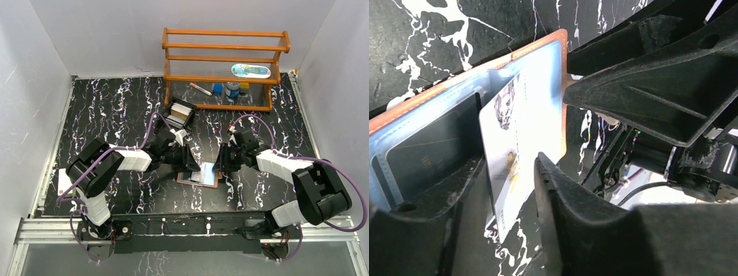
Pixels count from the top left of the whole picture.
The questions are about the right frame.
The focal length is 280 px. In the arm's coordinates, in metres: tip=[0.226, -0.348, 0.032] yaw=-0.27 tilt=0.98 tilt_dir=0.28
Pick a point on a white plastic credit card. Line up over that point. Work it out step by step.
White plastic credit card: pixel (503, 126)
Where the gripper would land: (506, 154)
Gap right in the image ≈ -0.003 m
Gap up in the image ≈ 0.018 m
Image right, in the arm's axes = (cos(yaw), sin(yaw)) = (cos(-0.27), sin(-0.27)) = (0.964, -0.267)
Image up, in the arm's axes = (-sin(yaw), cos(yaw)) = (0.267, 0.964)
Move = gap right × image right + gap up × image up = -0.003 × (0.964, -0.267) + 0.018 × (0.267, 0.964) = (0.002, 0.018) m
Goal = tip + move = (0.226, -0.348) + (0.002, 0.018) = (0.228, -0.330) m
Distance to move = √(0.002² + 0.018²) = 0.018 m
Lined up already (within 0.02 m)? 0.018 < 0.02, so yes
